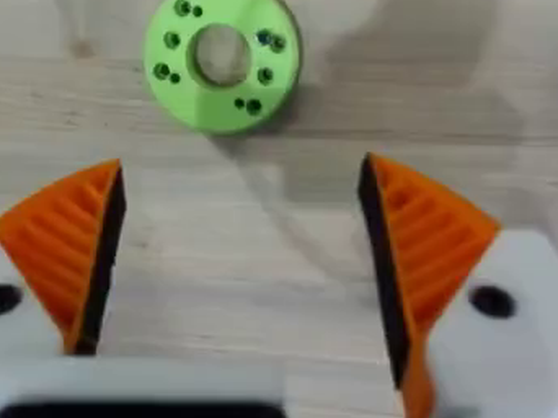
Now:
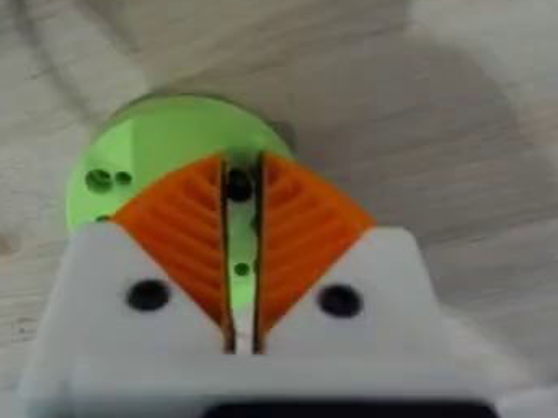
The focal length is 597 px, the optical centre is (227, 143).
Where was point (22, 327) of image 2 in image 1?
[70, 118]
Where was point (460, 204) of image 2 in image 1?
[386, 115]
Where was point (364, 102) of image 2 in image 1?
[347, 23]
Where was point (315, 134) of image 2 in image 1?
[311, 35]
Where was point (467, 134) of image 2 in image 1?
[402, 65]
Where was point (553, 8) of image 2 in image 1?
out of view
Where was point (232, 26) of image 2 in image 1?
out of view
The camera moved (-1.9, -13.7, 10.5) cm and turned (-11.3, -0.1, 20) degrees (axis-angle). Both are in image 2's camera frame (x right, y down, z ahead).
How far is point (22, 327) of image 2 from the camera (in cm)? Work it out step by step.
Same point in image 1: (70, 118)
Lens distortion: small
Without the rotation = (70, 118) rotated by (11.3, 0.1, -20) degrees = (48, 57)
Shift in y = 57 - 327 = -270 px
Pixels from centre = 57 - 143 = -86 px
Depth = (focal length * move down - pixels from centre * move ahead) / shift = (597 * (-13.7) - (-86) * 10.5) / (-270) = (-8178.9 - (-903)) / (-270) = -7275.9 / (-270) = 26.9 cm
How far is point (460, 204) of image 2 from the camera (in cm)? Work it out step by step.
Same point in image 1: (386, 115)
Lens distortion: small
Without the rotation = (386, 115) rotated by (11.3, 0.1, -20) degrees = (352, -59)
Shift in y = -59 - 204 = -263 px
Pixels from centre = -59 - 143 = -202 px
Depth = (focal length * move down - pixels from centre * move ahead) / shift = (597 * (-13.7) - (-202) * 10.5) / (-263) = (-8178.9 - (-2121)) / (-263) = -6057.9 / (-263) = 23.0 cm
